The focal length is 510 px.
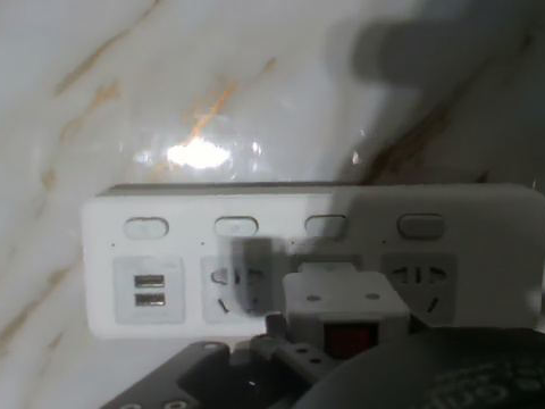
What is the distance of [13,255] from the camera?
0.275 meters

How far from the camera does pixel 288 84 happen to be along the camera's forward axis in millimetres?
264

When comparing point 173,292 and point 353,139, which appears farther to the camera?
point 353,139

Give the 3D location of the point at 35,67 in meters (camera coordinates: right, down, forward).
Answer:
(-0.122, -0.070, 0.260)

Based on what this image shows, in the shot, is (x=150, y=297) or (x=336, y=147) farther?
(x=336, y=147)

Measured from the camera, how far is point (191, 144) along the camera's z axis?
268 mm

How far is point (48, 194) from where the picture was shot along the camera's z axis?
0.886 feet

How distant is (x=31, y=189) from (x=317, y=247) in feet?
0.510

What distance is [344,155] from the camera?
0.269 metres

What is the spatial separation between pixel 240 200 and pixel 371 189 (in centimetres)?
6.0

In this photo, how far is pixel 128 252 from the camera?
236 mm

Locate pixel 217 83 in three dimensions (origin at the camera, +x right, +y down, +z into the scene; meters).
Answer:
(-0.028, -0.062, 0.263)

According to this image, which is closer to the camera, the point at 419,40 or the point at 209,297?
the point at 209,297

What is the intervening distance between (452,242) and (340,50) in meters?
0.111

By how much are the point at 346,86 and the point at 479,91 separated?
0.067 meters

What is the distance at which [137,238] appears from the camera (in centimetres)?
23.5

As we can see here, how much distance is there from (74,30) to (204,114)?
7.8 centimetres

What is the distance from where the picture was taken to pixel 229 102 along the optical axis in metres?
0.265

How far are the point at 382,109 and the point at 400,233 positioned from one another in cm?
7.5

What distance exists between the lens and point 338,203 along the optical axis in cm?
23.1

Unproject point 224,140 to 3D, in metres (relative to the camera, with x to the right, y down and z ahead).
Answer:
(-0.025, -0.034, 0.268)
